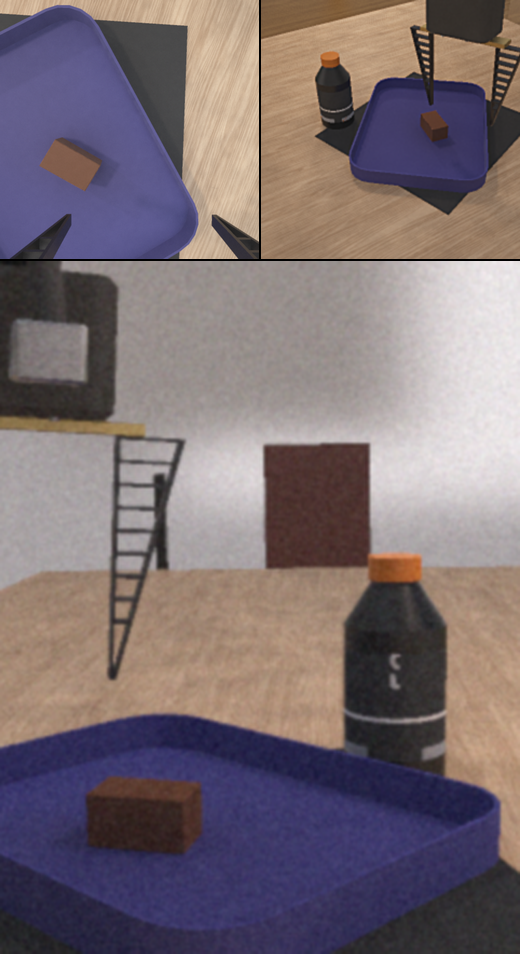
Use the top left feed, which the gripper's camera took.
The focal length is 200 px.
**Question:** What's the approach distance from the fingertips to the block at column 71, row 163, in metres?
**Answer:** ~0.047 m

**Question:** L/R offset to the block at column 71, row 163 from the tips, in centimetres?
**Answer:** Left 6.1 cm

